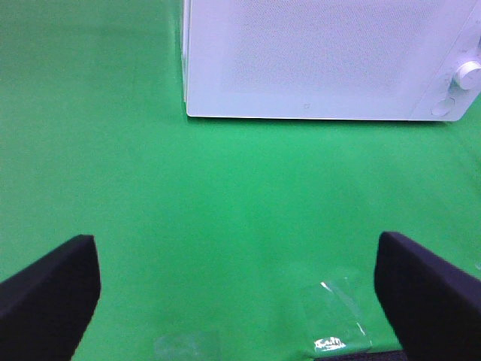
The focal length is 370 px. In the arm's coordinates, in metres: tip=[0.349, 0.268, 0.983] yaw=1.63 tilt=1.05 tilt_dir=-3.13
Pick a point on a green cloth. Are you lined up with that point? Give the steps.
Green cloth: at (221, 219)
Where the gripper would land if it went straight down: below the picture
Offset right in the picture ≈ 0.007 m
Offset up in the picture ≈ 0.159 m
Picture right, in the arm's axes = (cos(yaw), sin(yaw)) = (cos(1.63), sin(1.63)) = (-0.059, 0.998)
Picture up, in the arm's axes = (-sin(yaw), cos(yaw)) = (-0.998, -0.059)
Move = offset right · picture right + offset up · picture up = 0.007 · (-0.059, 0.998) + 0.159 · (-0.998, -0.059) = (-0.159, -0.002) m
New position = tip + move = (0.349, 0.268) + (-0.159, -0.002) = (0.190, 0.266) m
Length of the move = √((-0.159)² + (-0.002)²) = 0.159 m
Lined up (within 0.02 m)? 0.159 ≥ 0.02, so no
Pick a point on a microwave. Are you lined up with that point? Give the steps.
Microwave: at (291, 59)
Where the gripper would land if it went straight down: below the picture
Offset right in the picture ≈ 0.079 m
Offset up in the picture ≈ 0.323 m
Picture right, in the arm's axes = (cos(yaw), sin(yaw)) = (cos(1.63), sin(1.63)) = (-0.059, 0.998)
Picture up, in the arm's axes = (-sin(yaw), cos(yaw)) = (-0.998, -0.059)
Move = offset right · picture right + offset up · picture up = 0.079 · (-0.059, 0.998) + 0.323 · (-0.998, -0.059) = (-0.327, 0.060) m
New position = tip + move = (0.349, 0.268) + (-0.327, 0.060) = (0.022, 0.328) m
Length of the move = √((-0.327)² + 0.060²) = 0.332 m
Lined up (within 0.02 m)? 0.332 ≥ 0.02, so no
